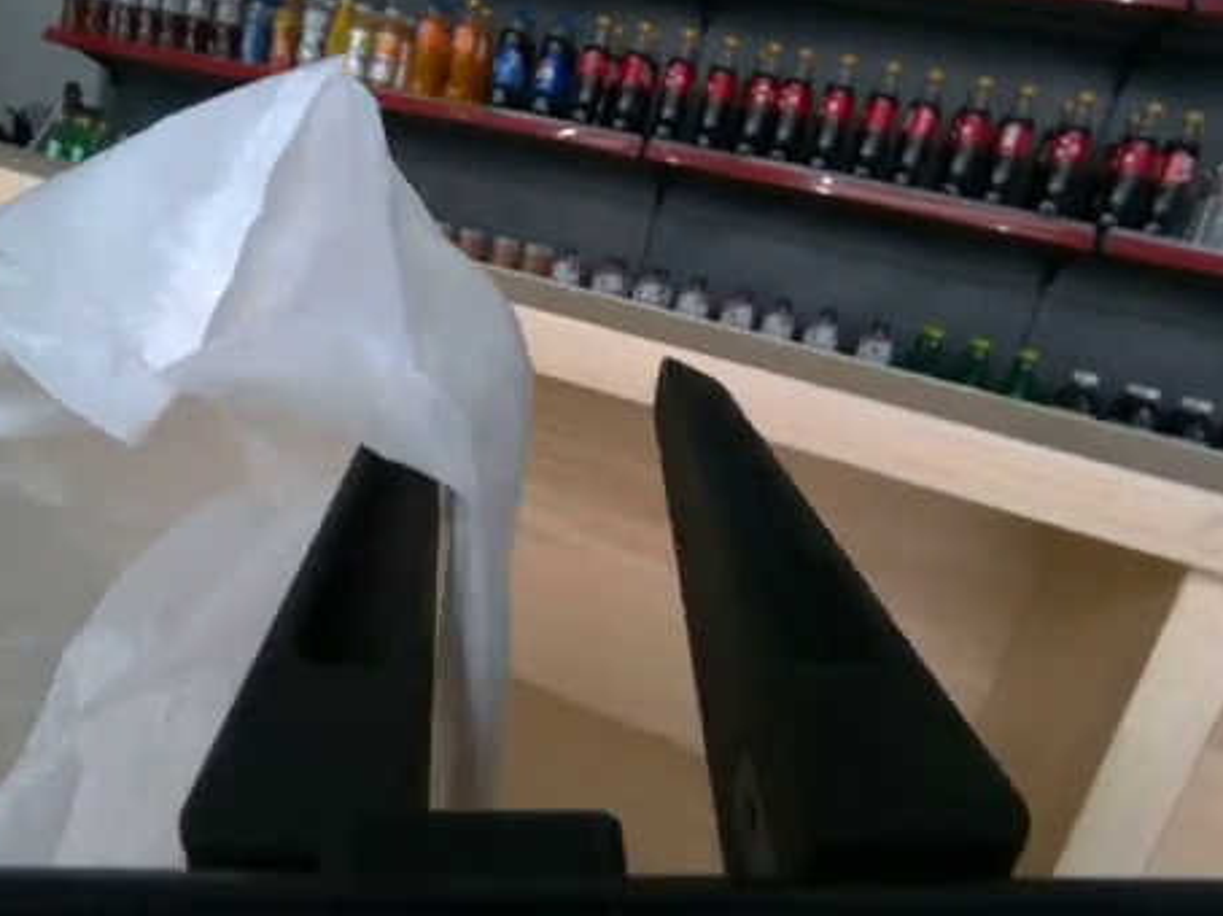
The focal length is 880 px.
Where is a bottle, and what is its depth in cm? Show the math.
Pixel: (1011, 165)
Opposite edges: (1004, 204), (1025, 84)
Size in pixels = √((1025 − 1004)² + (204 − 84)²) = 122 px
True size ≈ 22.2 cm
Distance = focal length × true size ÷ size in pixels = 880 × 22.2 ÷ 122 = 160.1 cm
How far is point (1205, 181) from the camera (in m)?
1.475
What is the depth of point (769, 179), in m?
1.659
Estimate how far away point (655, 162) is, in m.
1.755
